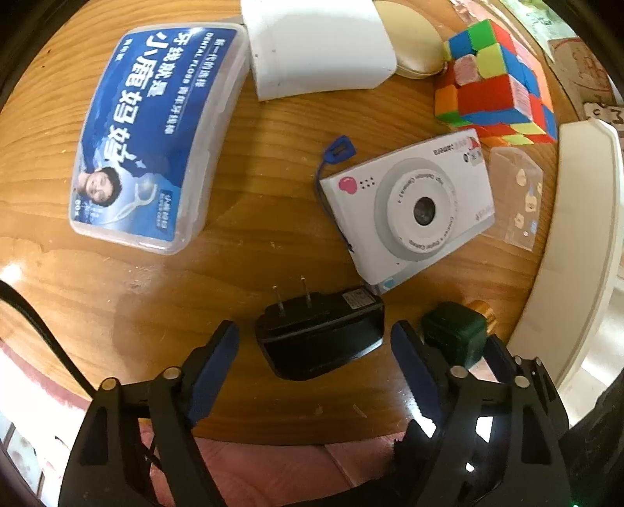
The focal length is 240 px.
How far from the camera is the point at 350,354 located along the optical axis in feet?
0.351

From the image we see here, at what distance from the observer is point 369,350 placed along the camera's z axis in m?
0.110

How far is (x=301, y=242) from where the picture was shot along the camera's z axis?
111mm

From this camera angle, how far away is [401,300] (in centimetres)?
13.2

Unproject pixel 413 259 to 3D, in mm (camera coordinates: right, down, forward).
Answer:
(45, -1, 101)

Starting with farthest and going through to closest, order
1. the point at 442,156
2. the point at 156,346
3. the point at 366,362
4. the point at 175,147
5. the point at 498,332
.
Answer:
the point at 498,332 → the point at 366,362 → the point at 156,346 → the point at 442,156 → the point at 175,147

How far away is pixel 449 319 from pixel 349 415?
0.348 ft

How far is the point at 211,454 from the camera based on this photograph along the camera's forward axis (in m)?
0.129

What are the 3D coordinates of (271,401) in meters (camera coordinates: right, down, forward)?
(-0.028, 0.093, 0.137)

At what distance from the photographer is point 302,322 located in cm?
9.7

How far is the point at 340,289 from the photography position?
12.2 centimetres

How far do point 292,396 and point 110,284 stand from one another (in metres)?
0.130

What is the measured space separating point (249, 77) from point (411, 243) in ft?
0.342

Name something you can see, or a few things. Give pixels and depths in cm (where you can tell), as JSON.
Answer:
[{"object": "blue dental floss box", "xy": [152, 132], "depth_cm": 5.6}, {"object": "black plug adapter", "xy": [320, 335], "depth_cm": 9.8}, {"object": "white block", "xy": [320, 46]}]

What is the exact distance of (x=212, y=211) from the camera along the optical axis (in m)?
0.099

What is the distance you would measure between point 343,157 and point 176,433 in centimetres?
12.2

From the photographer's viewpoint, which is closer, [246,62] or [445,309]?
[246,62]
